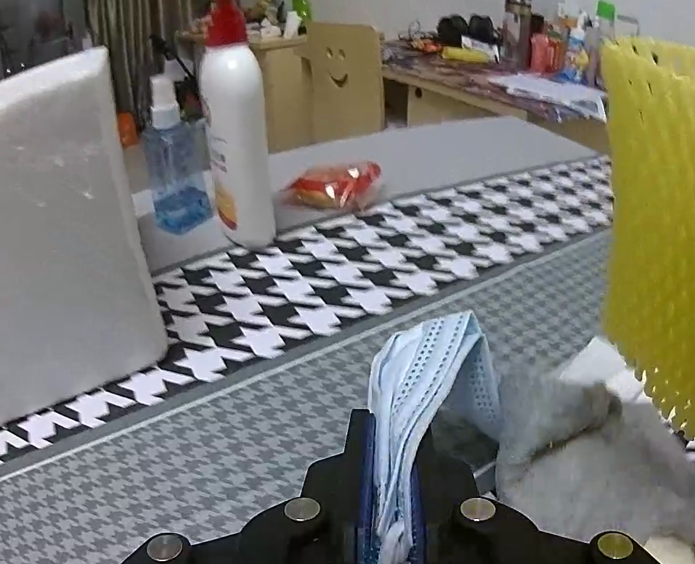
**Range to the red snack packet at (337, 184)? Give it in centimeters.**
36.7

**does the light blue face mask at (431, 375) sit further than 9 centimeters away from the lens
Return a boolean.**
true

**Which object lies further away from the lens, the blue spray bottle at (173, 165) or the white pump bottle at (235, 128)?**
blue spray bottle

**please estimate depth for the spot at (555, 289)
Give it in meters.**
0.284

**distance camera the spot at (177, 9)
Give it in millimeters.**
2895

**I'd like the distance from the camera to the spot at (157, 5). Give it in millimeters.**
2804

